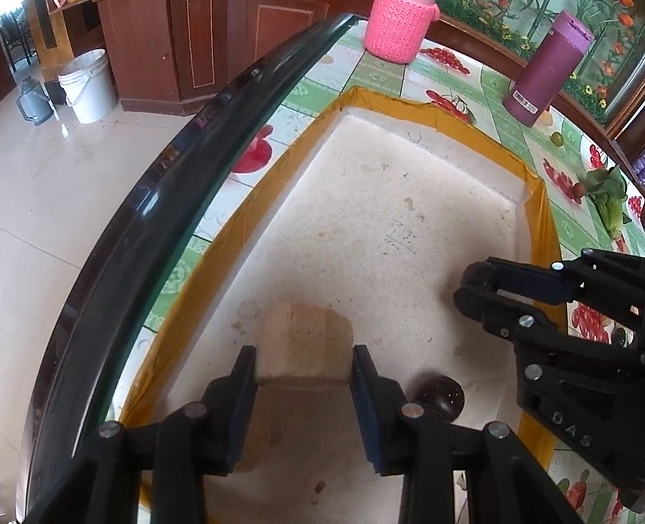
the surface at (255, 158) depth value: 0.195 m
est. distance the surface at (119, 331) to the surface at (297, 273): 0.102 m
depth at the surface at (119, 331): 0.124 m
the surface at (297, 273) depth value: 0.162 m
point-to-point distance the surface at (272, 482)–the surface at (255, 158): 0.198 m
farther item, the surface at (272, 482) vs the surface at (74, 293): The surface at (74, 293)
